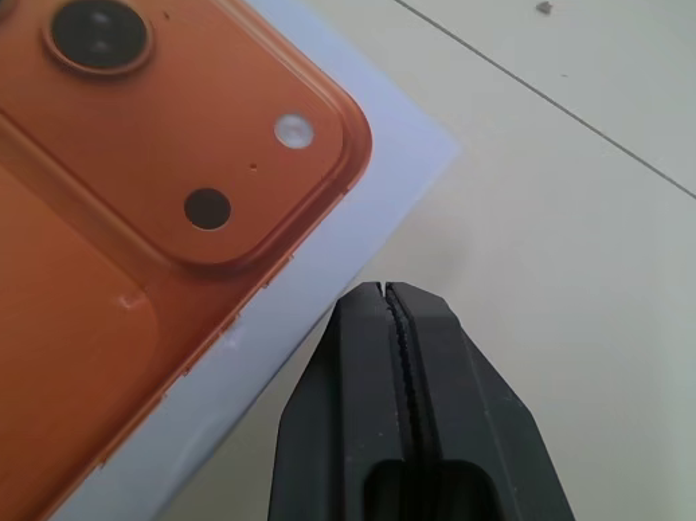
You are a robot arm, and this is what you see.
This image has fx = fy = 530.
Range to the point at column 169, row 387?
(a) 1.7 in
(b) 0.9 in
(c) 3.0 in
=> (c)
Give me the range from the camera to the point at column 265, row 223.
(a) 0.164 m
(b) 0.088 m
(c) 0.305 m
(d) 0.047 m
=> (b)
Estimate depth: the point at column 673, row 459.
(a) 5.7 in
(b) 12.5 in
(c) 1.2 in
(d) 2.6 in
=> (a)
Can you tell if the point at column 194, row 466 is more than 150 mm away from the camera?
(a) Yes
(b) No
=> (b)
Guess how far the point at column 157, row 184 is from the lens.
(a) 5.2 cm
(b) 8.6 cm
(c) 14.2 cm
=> (b)
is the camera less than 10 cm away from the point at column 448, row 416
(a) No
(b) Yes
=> (b)
